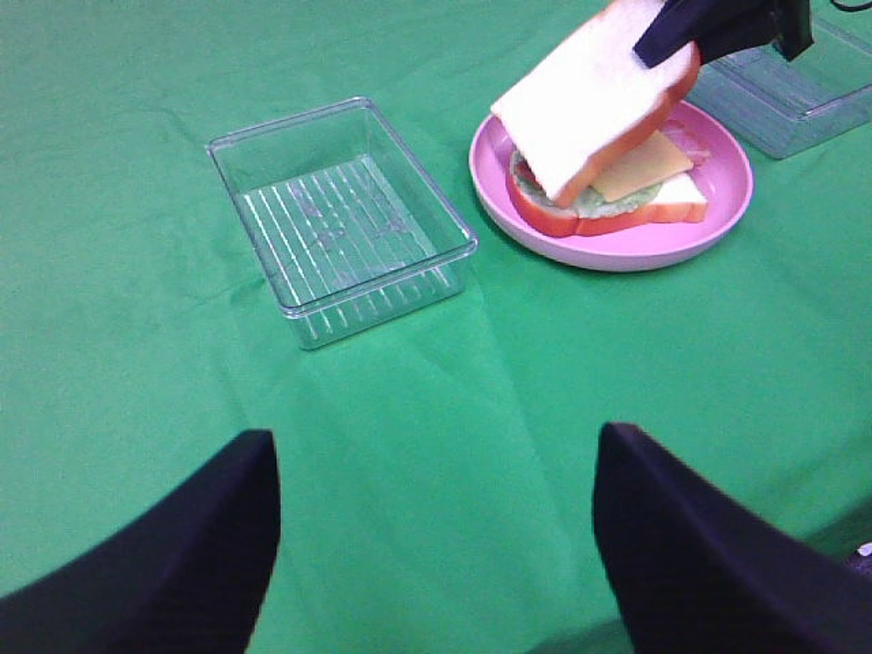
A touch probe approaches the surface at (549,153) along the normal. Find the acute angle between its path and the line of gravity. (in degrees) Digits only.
52
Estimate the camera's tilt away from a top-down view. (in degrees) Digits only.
38
